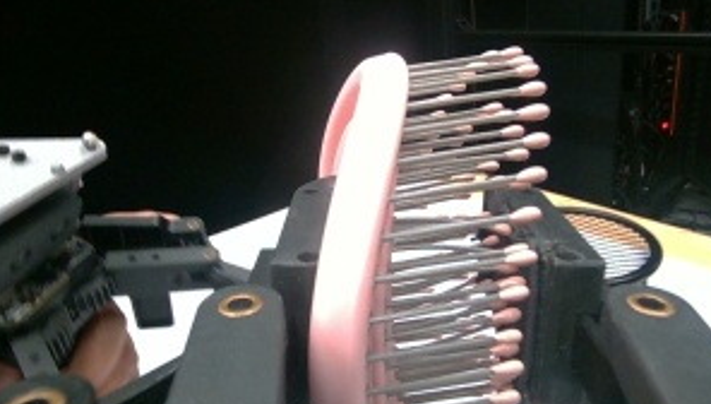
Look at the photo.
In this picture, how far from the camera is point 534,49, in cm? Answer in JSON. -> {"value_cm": 128.4}
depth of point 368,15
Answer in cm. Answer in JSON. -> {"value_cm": 140.6}
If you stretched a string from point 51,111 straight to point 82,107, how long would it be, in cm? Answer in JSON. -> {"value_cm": 5.7}
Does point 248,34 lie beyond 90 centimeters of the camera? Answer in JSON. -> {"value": true}
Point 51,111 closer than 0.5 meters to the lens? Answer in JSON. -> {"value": false}
